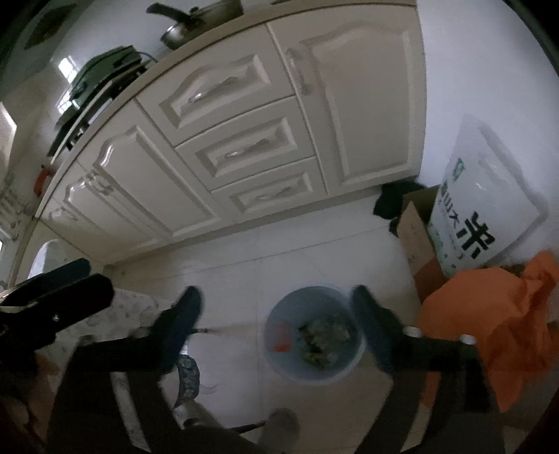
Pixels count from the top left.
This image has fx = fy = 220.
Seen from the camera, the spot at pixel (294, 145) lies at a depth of 58.5 centimetres.
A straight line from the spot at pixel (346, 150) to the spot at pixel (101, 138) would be 76.8 centimetres long.
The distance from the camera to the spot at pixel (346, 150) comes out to 60.6 centimetres.
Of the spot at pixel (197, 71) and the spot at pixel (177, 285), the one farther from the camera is the spot at pixel (177, 285).
